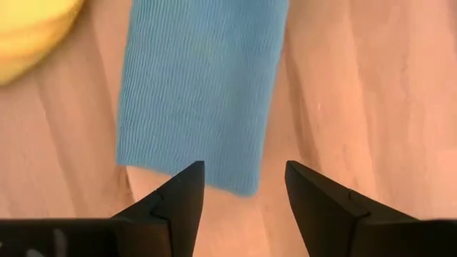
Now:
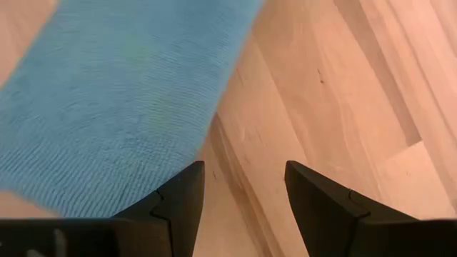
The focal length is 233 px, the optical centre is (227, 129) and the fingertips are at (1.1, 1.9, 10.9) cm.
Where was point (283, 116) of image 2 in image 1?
[358, 96]
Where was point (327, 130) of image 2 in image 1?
[393, 116]
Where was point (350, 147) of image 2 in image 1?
[411, 134]
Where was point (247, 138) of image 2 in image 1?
[322, 110]
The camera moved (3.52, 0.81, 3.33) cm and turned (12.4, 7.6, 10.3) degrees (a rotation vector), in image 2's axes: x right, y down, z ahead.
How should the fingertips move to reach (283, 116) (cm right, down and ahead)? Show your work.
Match in image 1: (358, 96)
Lens distortion: small
Corrected for the turn = (358, 96) rotated by (-12.4, -7.6, -10.3) degrees = (315, 128)
Shift in x = 315 - 283 = 32 px
Pixels from centre = 315 - 227 = 88 px
Depth = (focal length * move right - pixels from centre * move ahead) / shift = (233 * 3.52 - 88 * 3.33) / 32 = (820.16 - 293.04) / 32 = 527.12 / 32 = 16.5 cm
Right of the camera = (x - centre x) * depth / focal length = (283 - 227) * 16.5 / 233 = 4.0 cm
Down from the camera = (y - centre y) * depth / focal length = (116 - 129) * 16.5 / 233 = -0.9 cm
From the fingertips = (right, down, depth) - fingertips = (4.0, -0.9, 16.5) - (1.1, 1.9, 10.9) = (2.9, -2.8, 5.6) cm
Between the fingers? no
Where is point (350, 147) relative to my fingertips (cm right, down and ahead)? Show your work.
Match in image 1: (411, 134)
Lens distortion: small, but the shift is too small to rely on once the turn is undone
Depth: about 16.8 cm
Right of the camera = (x - centre x) * depth / focal length = (350 - 227) * 16.8 / 233 = 8.9 cm
Down from the camera = (y - centre y) * depth / focal length = (147 - 129) * 16.8 / 233 = 1.3 cm
From the fingertips = (right, down, depth) - fingertips = (8.9, 1.3, 16.8) - (1.1, 1.9, 10.9) = (7.8, -0.6, 5.9) cm
Between the fingers? no
